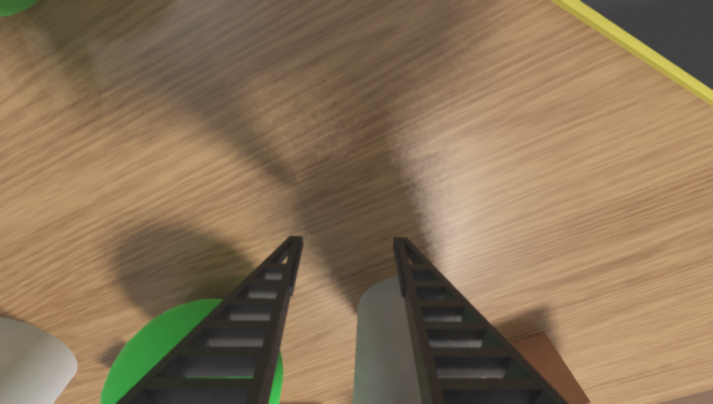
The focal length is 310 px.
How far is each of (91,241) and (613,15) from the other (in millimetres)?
227

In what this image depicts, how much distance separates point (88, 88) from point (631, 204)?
0.775 feet

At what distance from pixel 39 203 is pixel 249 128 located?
0.328ft

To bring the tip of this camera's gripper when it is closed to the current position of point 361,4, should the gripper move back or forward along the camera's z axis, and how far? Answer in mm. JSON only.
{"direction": "back", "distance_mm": 19}

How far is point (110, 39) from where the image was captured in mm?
105

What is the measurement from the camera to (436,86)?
0.387ft

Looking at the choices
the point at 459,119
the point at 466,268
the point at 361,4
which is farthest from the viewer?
the point at 466,268

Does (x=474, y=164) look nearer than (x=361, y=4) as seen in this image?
No

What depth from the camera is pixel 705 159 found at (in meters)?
0.14

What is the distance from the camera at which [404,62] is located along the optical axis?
4.46 inches

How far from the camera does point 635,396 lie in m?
0.24

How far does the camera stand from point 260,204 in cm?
14.0

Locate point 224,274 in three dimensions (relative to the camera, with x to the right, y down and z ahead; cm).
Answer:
(-6.8, 3.7, 16.0)

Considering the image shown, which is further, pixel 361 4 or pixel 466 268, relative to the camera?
pixel 466 268

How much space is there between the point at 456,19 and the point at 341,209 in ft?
0.28

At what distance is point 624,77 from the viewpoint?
0.12 meters

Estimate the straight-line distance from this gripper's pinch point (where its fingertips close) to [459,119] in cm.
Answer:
6.6

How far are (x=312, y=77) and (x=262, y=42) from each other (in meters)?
0.02

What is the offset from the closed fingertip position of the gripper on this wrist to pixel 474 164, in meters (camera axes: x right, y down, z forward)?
(0.054, -0.032, 0.012)

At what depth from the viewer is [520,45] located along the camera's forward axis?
11.2 cm

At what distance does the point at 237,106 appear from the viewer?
0.388 ft

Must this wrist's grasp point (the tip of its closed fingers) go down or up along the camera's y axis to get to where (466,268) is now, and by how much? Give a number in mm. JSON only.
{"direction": "down", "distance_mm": 20}

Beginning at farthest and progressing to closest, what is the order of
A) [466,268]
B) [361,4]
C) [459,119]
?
1. [466,268]
2. [459,119]
3. [361,4]

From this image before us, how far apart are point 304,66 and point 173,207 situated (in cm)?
8.5

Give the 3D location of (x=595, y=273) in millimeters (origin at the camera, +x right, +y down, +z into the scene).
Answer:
(132, 40, 172)

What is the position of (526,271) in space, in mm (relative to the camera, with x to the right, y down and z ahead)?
(92, 38, 169)
